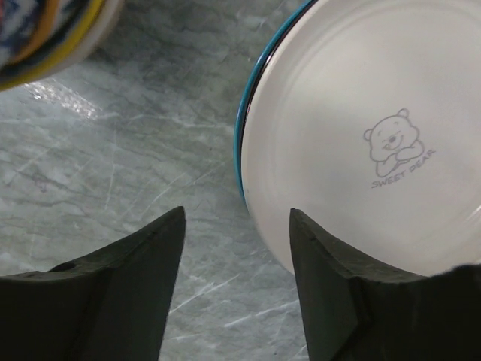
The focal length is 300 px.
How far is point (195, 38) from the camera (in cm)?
17.3
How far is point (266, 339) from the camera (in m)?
0.273
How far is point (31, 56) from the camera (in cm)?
9.7
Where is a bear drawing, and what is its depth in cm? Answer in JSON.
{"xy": [393, 139], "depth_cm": 18.2}
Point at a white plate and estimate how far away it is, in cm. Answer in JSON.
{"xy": [371, 82], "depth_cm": 16.7}
